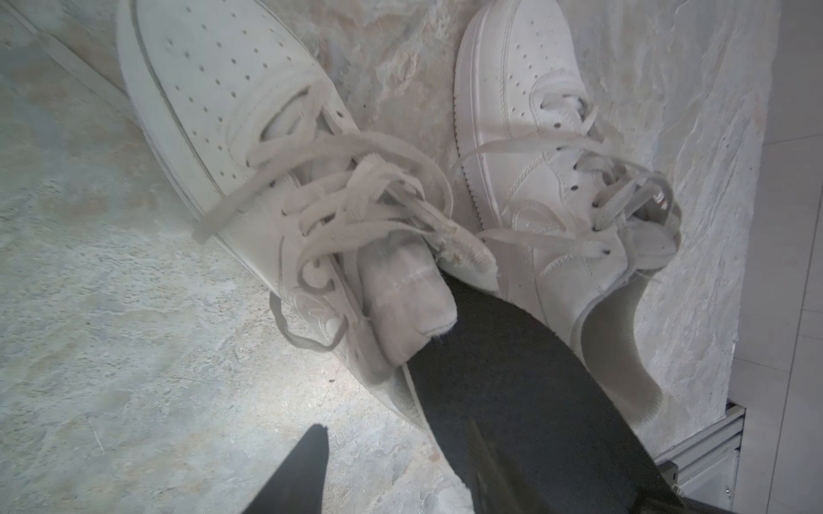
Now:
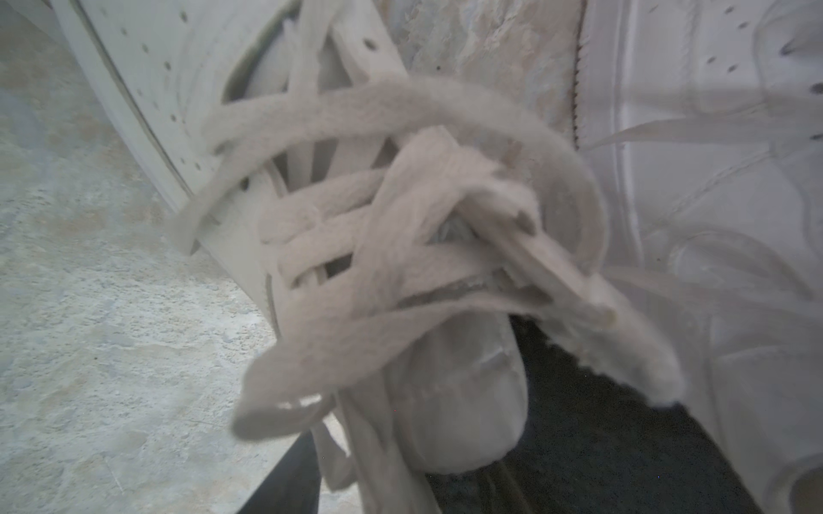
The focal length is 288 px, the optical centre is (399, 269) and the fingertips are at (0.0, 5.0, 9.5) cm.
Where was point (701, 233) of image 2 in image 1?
[522, 204]
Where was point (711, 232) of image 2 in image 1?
[526, 203]
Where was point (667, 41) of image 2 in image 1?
[495, 97]
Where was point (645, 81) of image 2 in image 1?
[487, 119]
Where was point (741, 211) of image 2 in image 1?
[536, 190]
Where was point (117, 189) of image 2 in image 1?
[120, 182]
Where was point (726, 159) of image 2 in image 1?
[526, 162]
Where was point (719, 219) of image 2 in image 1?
[528, 195]
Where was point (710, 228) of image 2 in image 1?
[525, 201]
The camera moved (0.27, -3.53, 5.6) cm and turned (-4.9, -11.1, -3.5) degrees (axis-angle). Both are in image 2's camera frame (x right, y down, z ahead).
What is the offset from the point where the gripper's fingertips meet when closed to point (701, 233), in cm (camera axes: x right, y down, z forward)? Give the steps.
In image 1: (522, 204)
Lens distortion: small
Without the rotation = (522, 204) rotated by (4.9, 11.1, 3.5) degrees = (604, 179)
Parallax in x = 604 - 701 = -97 px
Pixels from centre = 604 - 399 = 205 px
Depth = (focal length · move right - pixels from centre · move ahead) / parallax = (288 · 0.27 - 205 · 5.6) / (-97) = (77.76 - 1148) / (-97) = -1070.24 / (-97) = 11.0 cm
Right of the camera = (x - centre x) · depth / focal length = (701 - 399) · 11.0 / 288 = 11.5 cm
Down from the camera = (y - centre y) · depth / focal length = (233 - 269) · 11.0 / 288 = -1.4 cm
Offset = (right, down, depth) - fingertips = (11.5, -1.4, 11.0) - (0.0, 5.0, 9.5) = (11.5, -6.4, 1.5) cm
Would the fingertips close on that exact spot? no
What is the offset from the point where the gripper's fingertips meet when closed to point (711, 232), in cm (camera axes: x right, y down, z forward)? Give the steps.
In image 1: (526, 203)
Lens distortion: small
Without the rotation = (526, 203) rotated by (4.9, 11.1, 3.5) degrees = (610, 178)
Parallax in x = 610 - 711 = -101 px
Pixels from centre = 610 - 399 = 211 px
Depth = (focal length · move right - pixels from centre · move ahead) / parallax = (288 · 0.27 - 211 · 5.6) / (-101) = (77.76 - 1181.6) / (-101) = -1103.84 / (-101) = 10.9 cm
Right of the camera = (x - centre x) · depth / focal length = (711 - 399) · 10.9 / 288 = 11.8 cm
Down from the camera = (y - centre y) · depth / focal length = (232 - 269) · 10.9 / 288 = -1.4 cm
Offset = (right, down, depth) - fingertips = (11.8, -1.4, 10.9) - (0.0, 5.0, 9.5) = (11.8, -6.4, 1.4) cm
Would the fingertips close on that exact spot? no
